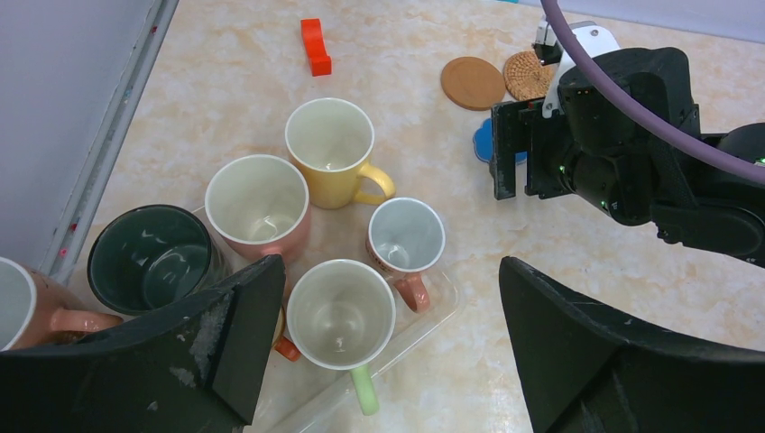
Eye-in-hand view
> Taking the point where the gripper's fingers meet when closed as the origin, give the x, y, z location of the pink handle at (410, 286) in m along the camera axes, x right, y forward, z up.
(0.018, 0.193, -0.042)
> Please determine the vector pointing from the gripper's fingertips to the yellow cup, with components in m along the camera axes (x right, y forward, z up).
(-0.062, 0.246, 0.107)
